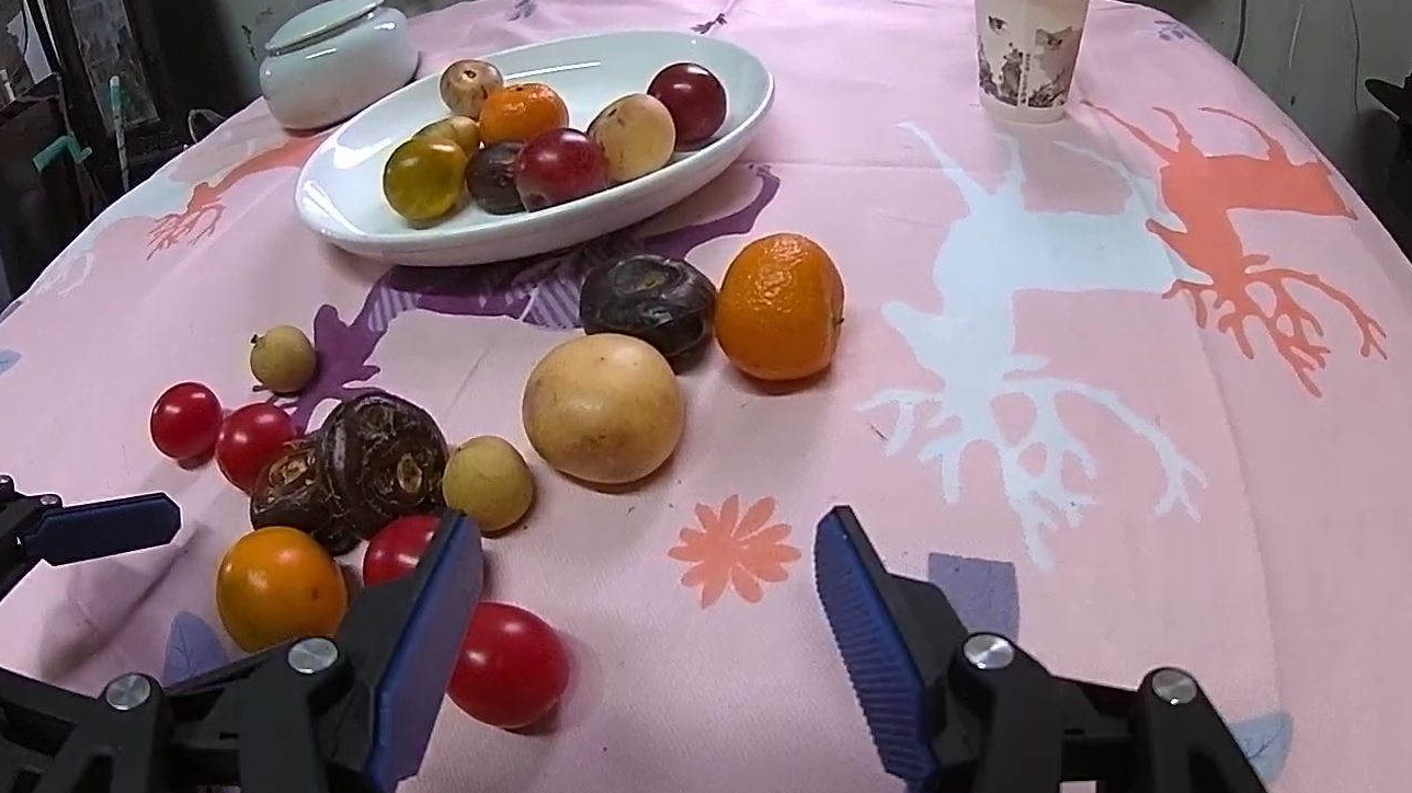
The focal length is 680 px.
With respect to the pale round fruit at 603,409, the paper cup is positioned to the right in the frame.
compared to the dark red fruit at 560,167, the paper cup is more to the right in this shot.
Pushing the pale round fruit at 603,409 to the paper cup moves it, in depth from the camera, farther
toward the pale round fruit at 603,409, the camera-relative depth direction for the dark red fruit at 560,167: closer
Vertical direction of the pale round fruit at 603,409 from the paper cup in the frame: down
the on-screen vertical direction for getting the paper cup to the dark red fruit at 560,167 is down
